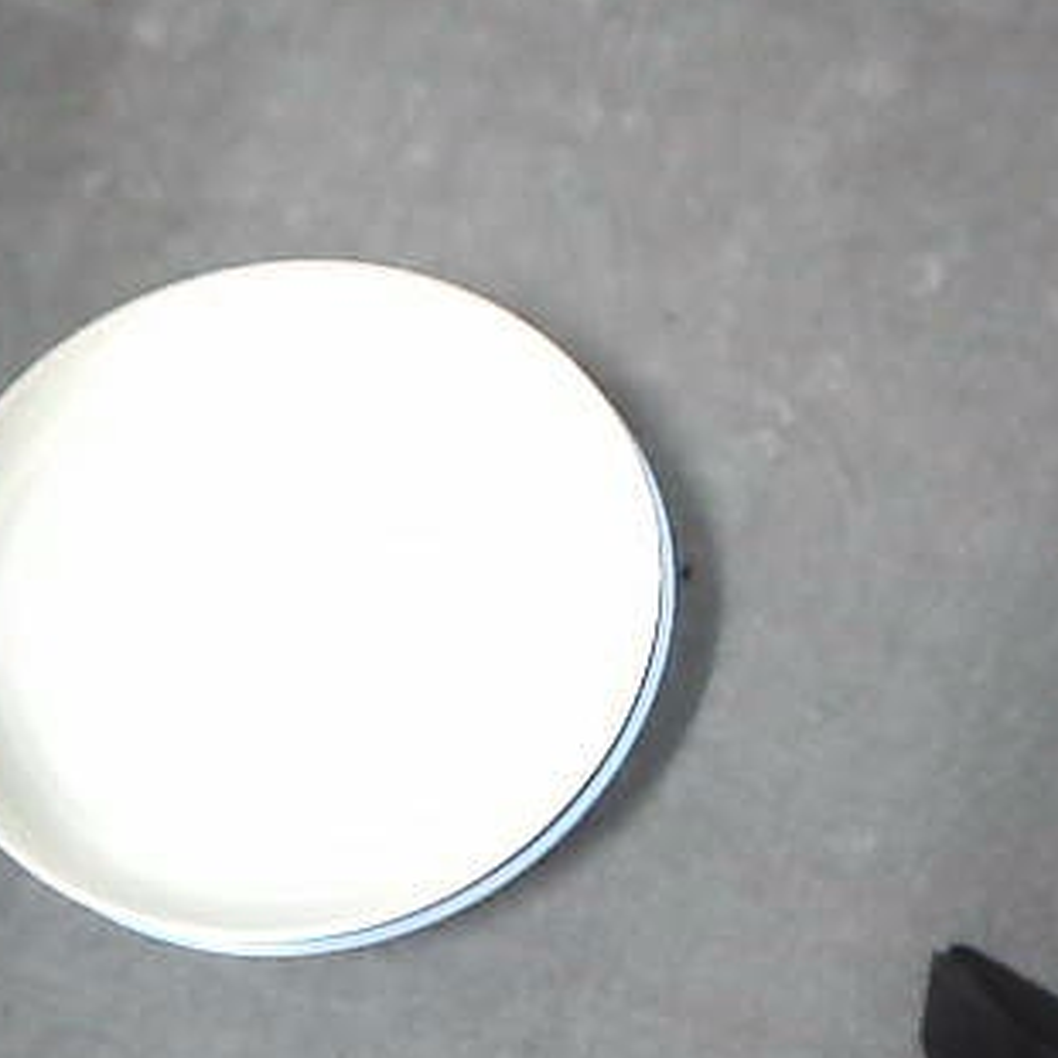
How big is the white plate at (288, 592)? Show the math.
Real size ≈ 20.0 cm
Edge pixels: (27, 870), (550, 346)
Apparent size = sqrt((550 - 27)^2 + (870 - 346)^2) = 740 px
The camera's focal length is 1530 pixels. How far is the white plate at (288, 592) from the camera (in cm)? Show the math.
Distance from the camera = focal length * real size / apparent size = 1530 * 20.0 / 740 = 41.4 cm
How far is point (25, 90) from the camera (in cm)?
56.2
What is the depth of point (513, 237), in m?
0.49
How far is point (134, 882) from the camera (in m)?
0.40
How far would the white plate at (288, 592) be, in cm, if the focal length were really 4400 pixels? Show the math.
Distance from the camera = focal length * real size / apparent size = 4400 * 20.0 / 740 = 118.9 cm
